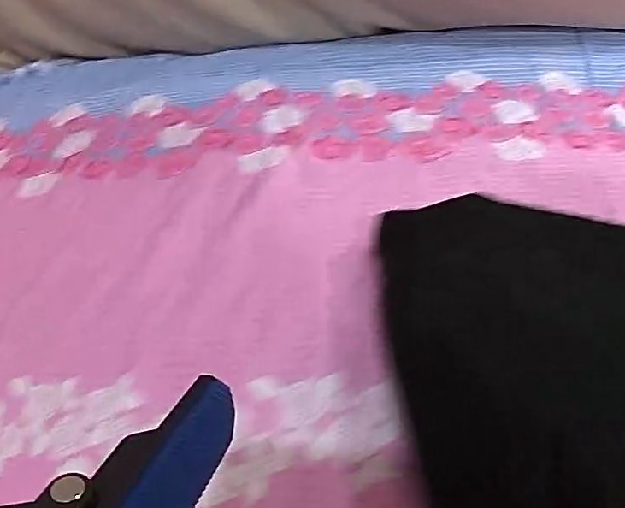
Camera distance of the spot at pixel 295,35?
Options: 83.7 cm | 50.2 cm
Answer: 50.2 cm
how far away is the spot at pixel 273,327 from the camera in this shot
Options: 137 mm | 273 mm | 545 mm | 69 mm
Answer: 273 mm
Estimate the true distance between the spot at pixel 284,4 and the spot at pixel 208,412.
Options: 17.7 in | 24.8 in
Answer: 17.7 in
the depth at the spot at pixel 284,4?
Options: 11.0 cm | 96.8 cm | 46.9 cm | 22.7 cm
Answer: 46.9 cm
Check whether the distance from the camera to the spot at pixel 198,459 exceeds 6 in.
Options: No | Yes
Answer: No
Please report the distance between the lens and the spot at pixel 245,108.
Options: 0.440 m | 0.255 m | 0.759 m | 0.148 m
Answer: 0.440 m
